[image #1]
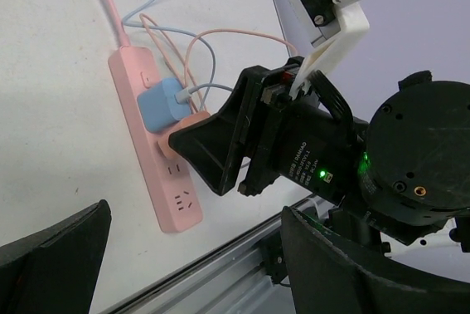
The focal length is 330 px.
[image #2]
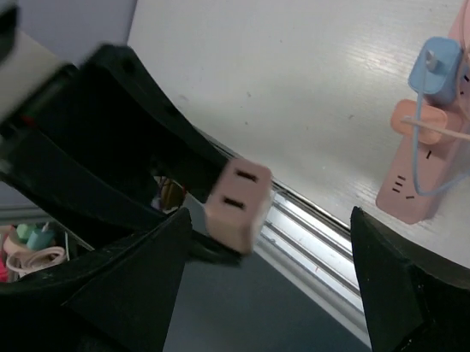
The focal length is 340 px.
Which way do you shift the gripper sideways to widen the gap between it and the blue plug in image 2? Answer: left
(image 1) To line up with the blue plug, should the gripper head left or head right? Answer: left
